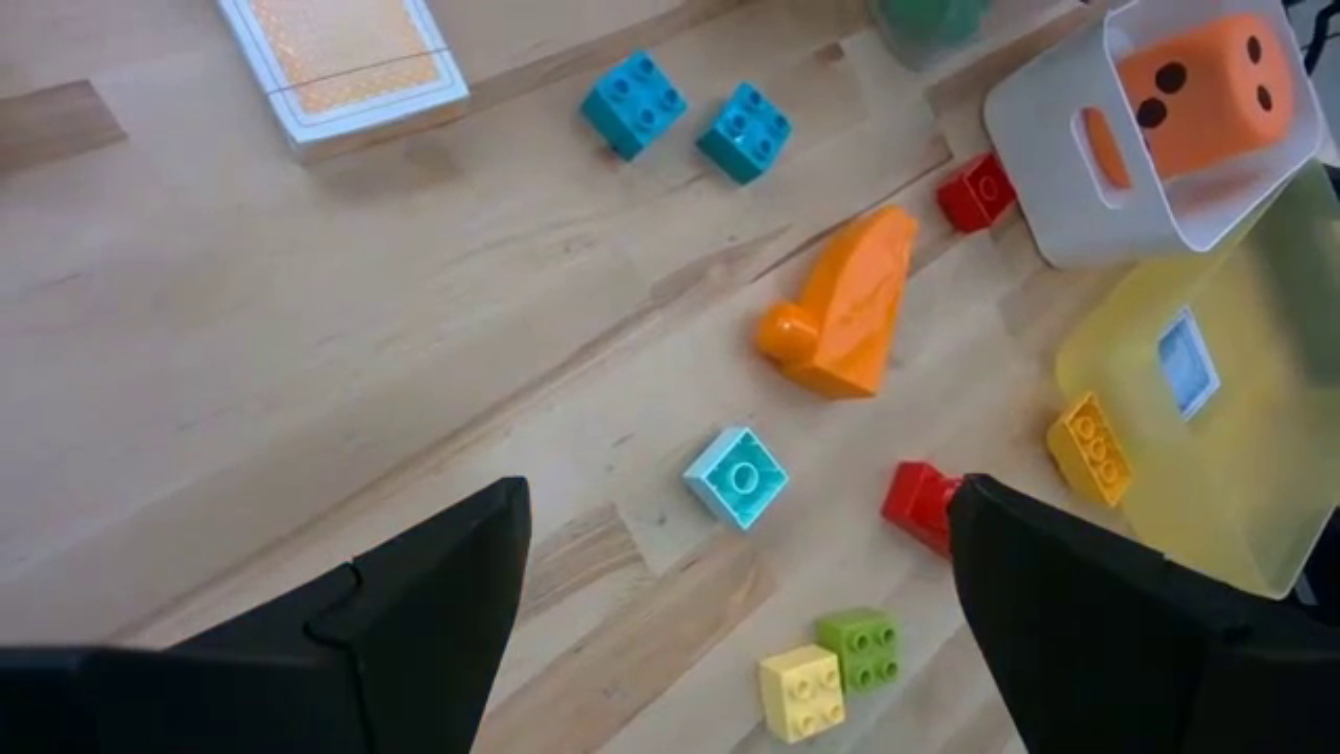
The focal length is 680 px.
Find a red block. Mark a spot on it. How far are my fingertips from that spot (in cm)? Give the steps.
Where the fingertips would meet: at (738, 502), depth ≈ 11.0 cm
Red block: at (974, 195), depth ≈ 37.0 cm
Forward = object depth − fingertip depth = 37.0 − 11.0 = 26.0 cm
Right of the fingertips ≈ 15.4 cm
Down from the fingertips ≈ -12.2 cm
Total distance = √(forward² + right² + down²) = √(26.0² + 15.4² + (-12.2)²) = 32.6 cm
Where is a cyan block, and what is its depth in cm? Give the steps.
Location: (742, 143)
Opposite edges: (722, 168), (770, 105)
Size in the image = √((770 − 722)² + (168 − 105)²) = 79 px
Real size ≈ 3.7 cm
Depth = focal length × real size / size in the image = 680 × 3.7 / 79 = 31.8 cm
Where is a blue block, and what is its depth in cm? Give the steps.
Location: (635, 103)
Opposite edges: (601, 132), (664, 77)
Size in the image = √((664 − 601)² + (132 − 77)²) = 84 px
Real size ≈ 3.6 cm
Depth = focal length × real size / size in the image = 680 × 3.6 / 84 = 29.1 cm
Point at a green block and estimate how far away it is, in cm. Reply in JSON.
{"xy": [859, 635], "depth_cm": 31.4}
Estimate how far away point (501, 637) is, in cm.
9.5
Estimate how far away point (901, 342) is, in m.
0.368
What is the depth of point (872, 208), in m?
0.367
